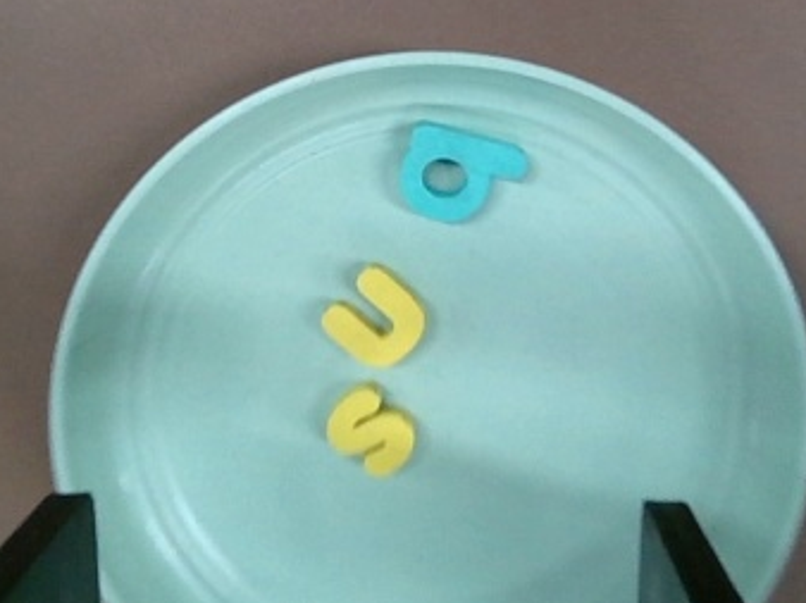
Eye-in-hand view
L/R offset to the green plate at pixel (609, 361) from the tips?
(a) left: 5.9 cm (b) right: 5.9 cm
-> b
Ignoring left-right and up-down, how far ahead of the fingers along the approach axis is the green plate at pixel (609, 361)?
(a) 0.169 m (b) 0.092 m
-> b
